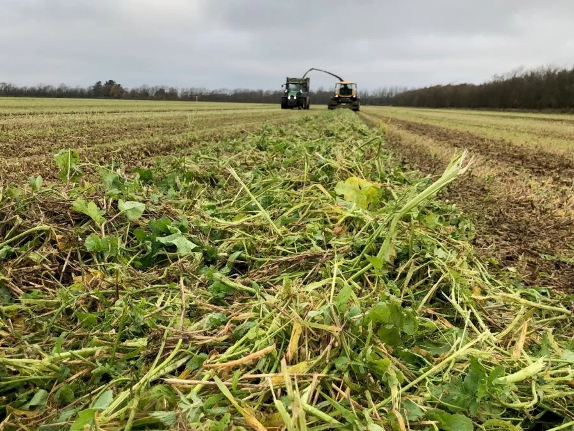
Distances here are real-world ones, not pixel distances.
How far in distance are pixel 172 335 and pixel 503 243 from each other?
361 centimetres

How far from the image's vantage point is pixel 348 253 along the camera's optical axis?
114 inches

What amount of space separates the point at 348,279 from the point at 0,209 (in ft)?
7.86

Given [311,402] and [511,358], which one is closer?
[311,402]

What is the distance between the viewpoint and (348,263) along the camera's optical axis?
2.75 meters

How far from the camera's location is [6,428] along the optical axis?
1.59 metres

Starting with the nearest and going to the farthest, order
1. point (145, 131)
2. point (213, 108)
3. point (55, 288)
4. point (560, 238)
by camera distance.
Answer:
point (55, 288), point (560, 238), point (145, 131), point (213, 108)

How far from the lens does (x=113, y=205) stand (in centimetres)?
342

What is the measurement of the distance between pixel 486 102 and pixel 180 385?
64.2 meters

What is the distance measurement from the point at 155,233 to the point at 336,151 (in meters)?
3.28

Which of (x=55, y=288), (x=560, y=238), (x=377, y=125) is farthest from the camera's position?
(x=377, y=125)

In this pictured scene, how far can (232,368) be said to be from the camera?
181 centimetres

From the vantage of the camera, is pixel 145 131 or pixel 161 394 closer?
pixel 161 394

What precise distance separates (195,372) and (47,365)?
2.05 ft

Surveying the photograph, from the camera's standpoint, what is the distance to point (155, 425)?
5.17 feet

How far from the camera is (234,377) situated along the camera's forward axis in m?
1.66

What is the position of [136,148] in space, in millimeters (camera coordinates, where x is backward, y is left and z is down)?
(-9080, 3209, -1424)

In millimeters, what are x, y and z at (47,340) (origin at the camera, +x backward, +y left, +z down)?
(-2038, 1148, 600)

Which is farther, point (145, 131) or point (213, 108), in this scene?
point (213, 108)

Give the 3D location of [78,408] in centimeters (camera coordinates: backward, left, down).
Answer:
(-166, 81, 75)

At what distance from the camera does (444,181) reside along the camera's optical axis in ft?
8.11

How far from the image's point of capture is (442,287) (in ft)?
9.00

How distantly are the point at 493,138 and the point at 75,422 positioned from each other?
1580 centimetres
